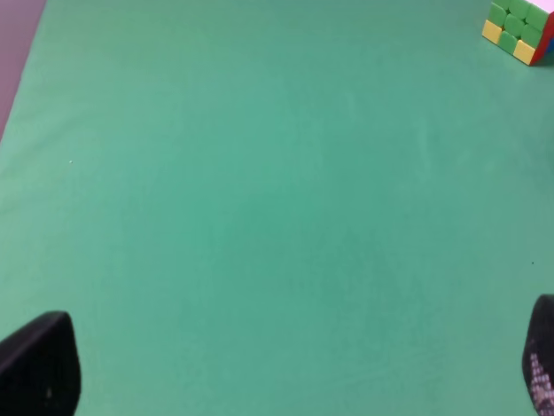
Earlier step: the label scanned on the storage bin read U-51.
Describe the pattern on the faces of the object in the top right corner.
a grid of coloured squares

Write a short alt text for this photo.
A puzzle cube sits at the top right corner of a mostly empty green surface, with dark gripper tips at the lower edges.

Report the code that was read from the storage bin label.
The storage bin label read U-51.

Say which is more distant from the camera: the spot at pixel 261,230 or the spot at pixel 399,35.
The spot at pixel 399,35.

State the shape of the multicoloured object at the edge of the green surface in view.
It is shaped like a cube.

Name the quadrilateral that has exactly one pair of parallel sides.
a trapezoid (trapezium)

